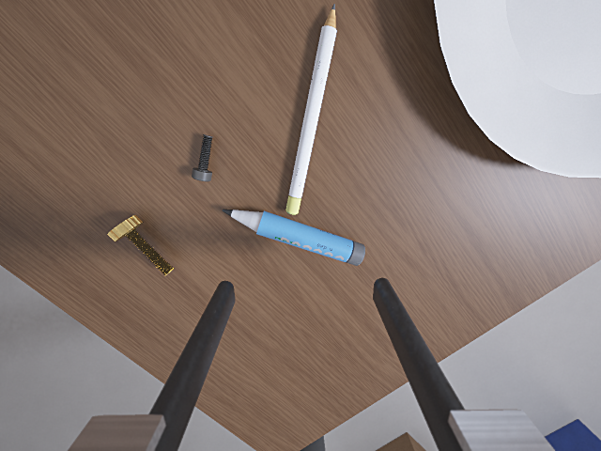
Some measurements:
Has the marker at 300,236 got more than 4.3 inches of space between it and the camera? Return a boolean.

True

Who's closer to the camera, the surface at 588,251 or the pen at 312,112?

The pen at 312,112.

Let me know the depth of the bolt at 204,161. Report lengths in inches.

About 6.1 inches.

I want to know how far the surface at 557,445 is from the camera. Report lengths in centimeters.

About 155.7 centimeters.

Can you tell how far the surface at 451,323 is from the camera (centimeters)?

About 21.0 centimeters.

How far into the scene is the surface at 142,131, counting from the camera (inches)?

About 6.2 inches.

